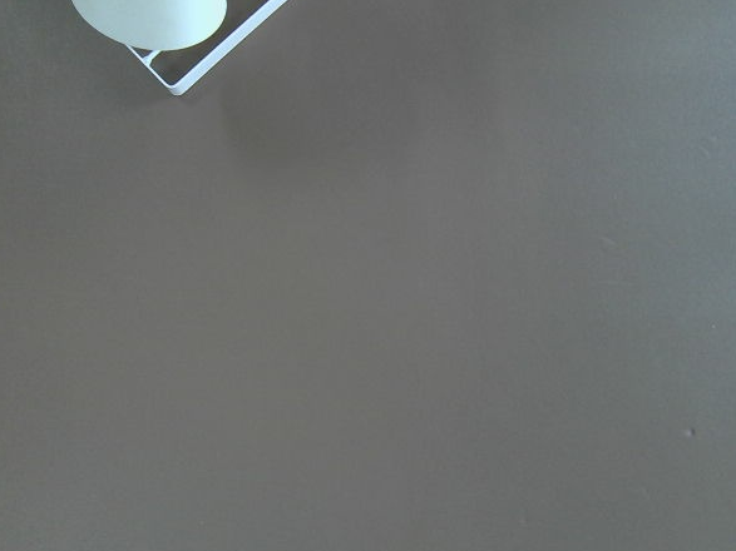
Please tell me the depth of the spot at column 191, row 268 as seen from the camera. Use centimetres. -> roughly 36.2 centimeters
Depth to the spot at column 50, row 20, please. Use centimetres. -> roughly 36.5 centimeters
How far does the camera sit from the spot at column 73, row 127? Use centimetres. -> roughly 36.3 centimeters
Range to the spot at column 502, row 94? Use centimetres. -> roughly 37.9 centimeters
